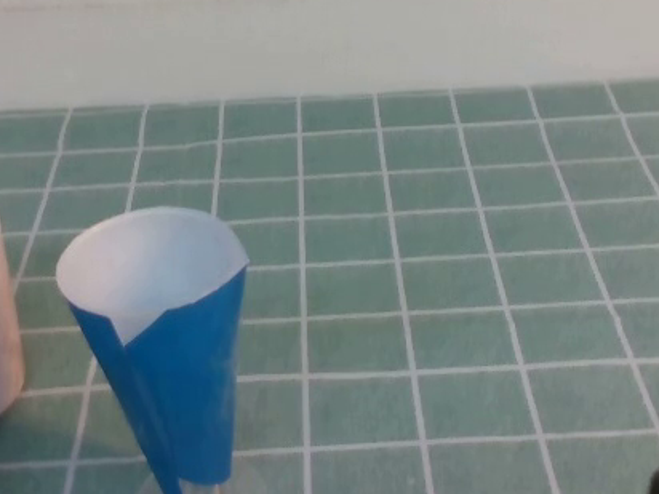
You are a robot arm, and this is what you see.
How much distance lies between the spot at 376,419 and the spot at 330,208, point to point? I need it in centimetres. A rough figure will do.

Roughly 14 centimetres.

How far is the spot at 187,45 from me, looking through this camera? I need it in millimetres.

Roughly 585 millimetres.

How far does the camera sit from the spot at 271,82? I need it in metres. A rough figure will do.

Roughly 0.60 metres.

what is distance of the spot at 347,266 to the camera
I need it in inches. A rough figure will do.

Roughly 19 inches.

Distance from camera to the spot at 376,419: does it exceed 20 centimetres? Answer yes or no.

Yes.

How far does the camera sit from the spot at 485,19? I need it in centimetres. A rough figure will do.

Roughly 58 centimetres.

